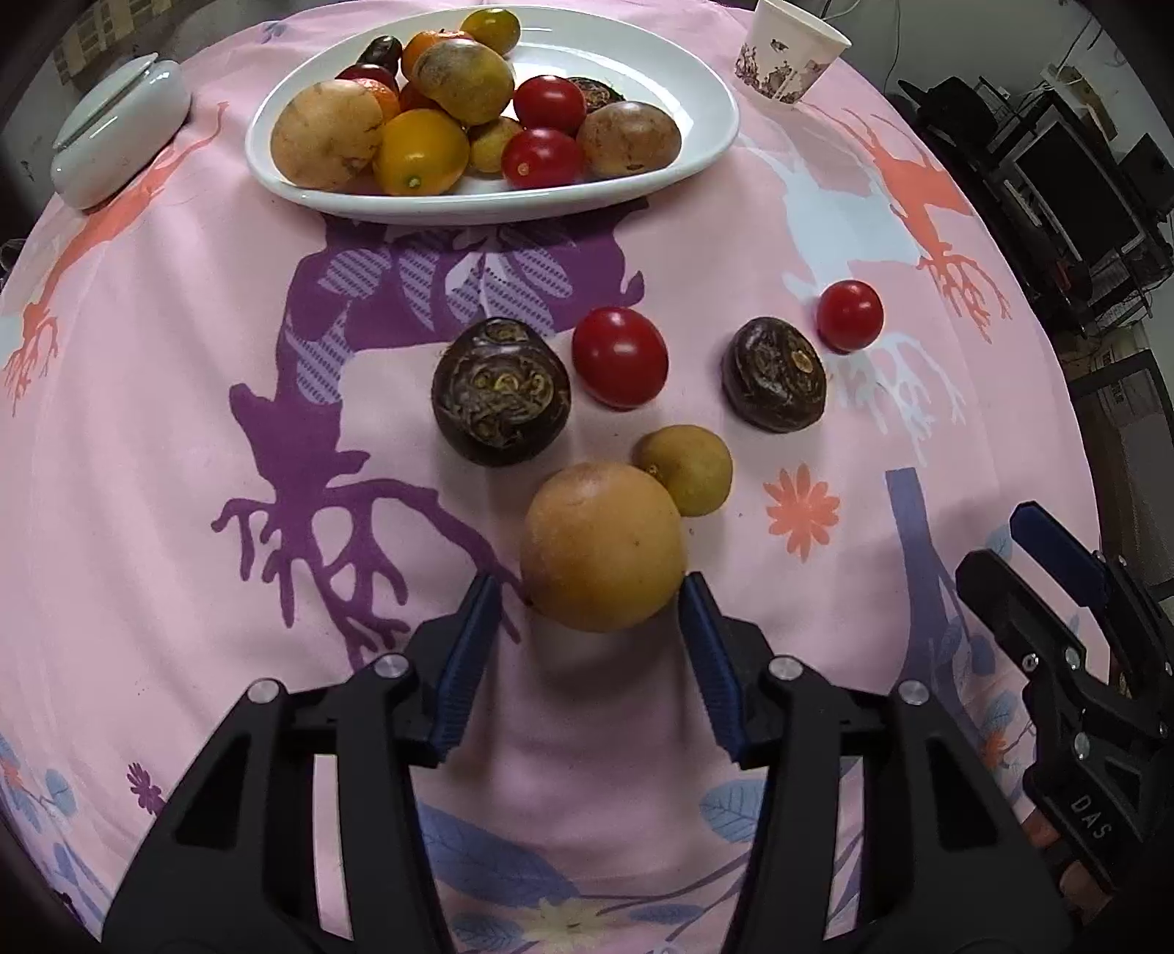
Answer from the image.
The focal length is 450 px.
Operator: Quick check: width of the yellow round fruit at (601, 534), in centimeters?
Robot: approximately 4.2 cm
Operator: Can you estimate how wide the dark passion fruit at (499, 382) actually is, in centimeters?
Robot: approximately 3.9 cm
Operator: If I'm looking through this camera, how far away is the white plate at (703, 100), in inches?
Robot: approximately 7.2 in
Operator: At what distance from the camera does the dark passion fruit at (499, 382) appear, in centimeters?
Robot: approximately 12.1 cm
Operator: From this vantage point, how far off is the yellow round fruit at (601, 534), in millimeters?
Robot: approximately 104 mm
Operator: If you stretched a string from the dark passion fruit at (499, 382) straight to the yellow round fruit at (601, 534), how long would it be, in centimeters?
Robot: approximately 5.1 cm
